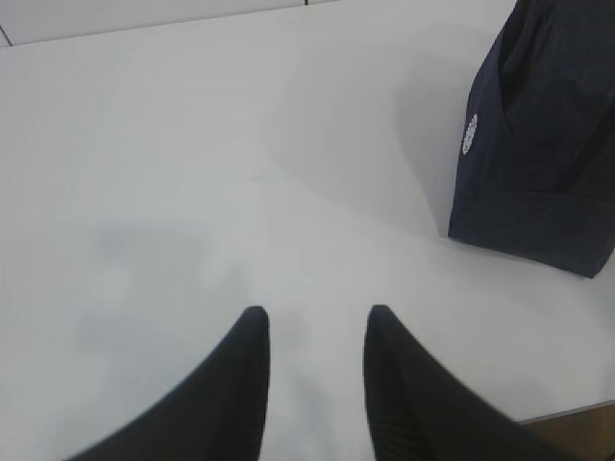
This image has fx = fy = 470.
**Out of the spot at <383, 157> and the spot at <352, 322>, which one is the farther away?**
the spot at <383, 157>

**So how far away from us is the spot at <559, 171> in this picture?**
12.6 in

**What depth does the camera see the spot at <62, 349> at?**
14.8 in

